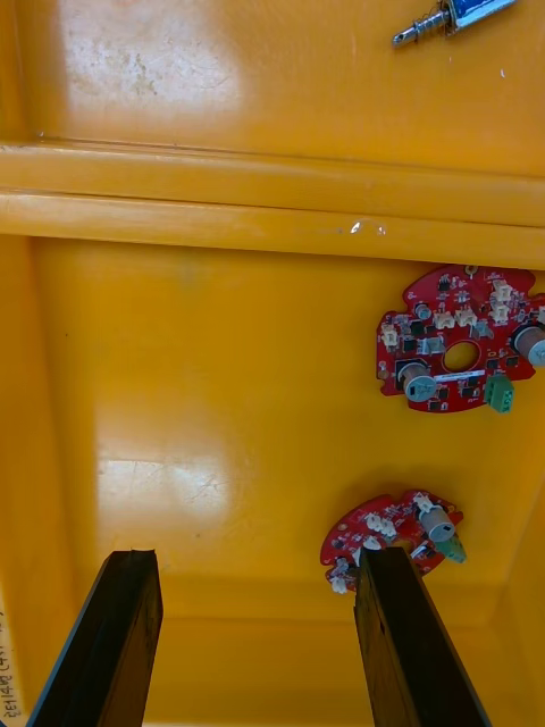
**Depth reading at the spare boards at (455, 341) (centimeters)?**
23.3

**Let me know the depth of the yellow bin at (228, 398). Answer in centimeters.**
25.3

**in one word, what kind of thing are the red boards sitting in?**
bin

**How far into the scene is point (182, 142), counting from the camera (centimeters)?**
20.6

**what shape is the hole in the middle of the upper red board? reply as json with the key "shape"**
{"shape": "round"}

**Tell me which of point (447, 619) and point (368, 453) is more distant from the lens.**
point (447, 619)

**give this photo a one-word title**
electronics

